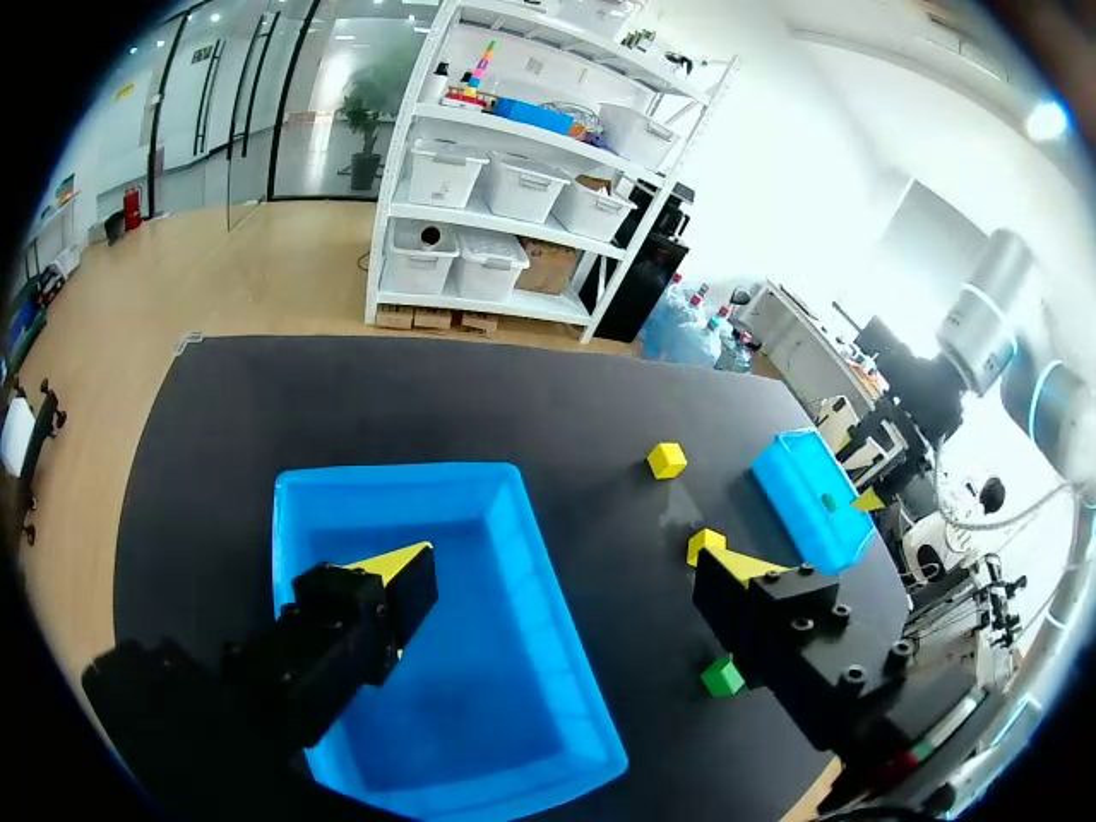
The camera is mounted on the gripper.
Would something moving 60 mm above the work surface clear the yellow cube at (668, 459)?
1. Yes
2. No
1.
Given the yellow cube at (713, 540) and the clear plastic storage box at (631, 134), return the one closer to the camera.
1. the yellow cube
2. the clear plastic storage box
1.
